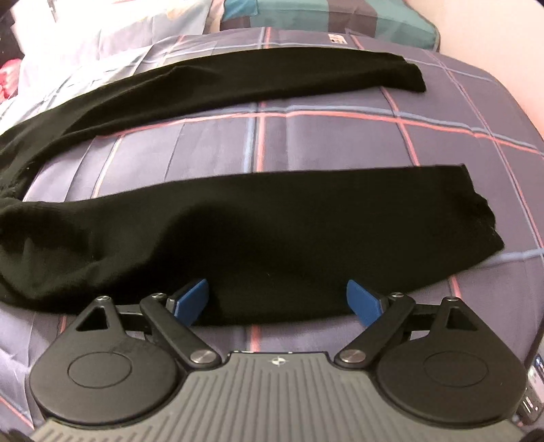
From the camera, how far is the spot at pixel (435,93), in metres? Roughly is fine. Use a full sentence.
The distance from the camera to the spot at pixel (435,93) is 0.25 metres.
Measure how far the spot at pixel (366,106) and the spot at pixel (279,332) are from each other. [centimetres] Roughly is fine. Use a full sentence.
Between the spot at pixel (366,106) and the spot at pixel (279,332), the distance is 22 centimetres.
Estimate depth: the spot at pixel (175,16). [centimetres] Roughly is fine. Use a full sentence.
The estimated depth of the spot at pixel (175,16) from the camera is 58 centimetres.
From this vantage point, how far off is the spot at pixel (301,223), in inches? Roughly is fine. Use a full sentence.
Seen from the camera, the spot at pixel (301,223) lies at a depth of 6 inches.
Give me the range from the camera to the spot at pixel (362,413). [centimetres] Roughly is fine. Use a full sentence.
The distance from the camera to the spot at pixel (362,413) is 4 centimetres.
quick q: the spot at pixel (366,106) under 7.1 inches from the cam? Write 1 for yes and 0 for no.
0
